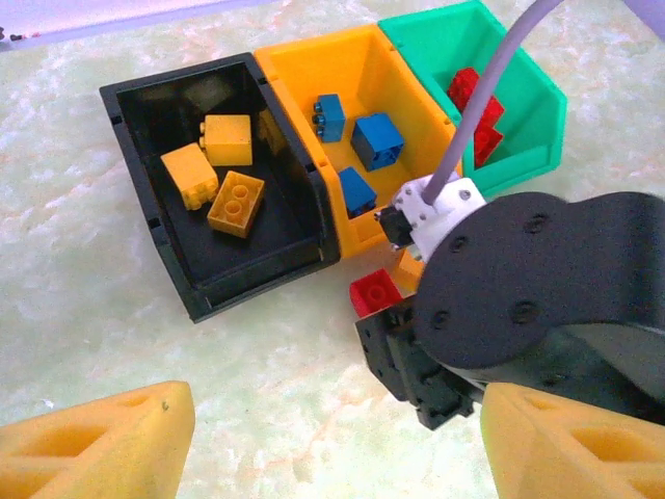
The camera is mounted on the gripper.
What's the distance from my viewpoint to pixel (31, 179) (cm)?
34.5 centimetres
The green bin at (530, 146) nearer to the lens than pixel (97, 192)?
No
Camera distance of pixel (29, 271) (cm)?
31.3 centimetres
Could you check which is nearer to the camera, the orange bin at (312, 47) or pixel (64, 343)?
Pixel (64, 343)
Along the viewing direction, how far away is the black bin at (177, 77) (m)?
0.313 metres
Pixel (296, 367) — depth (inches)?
12.3 inches
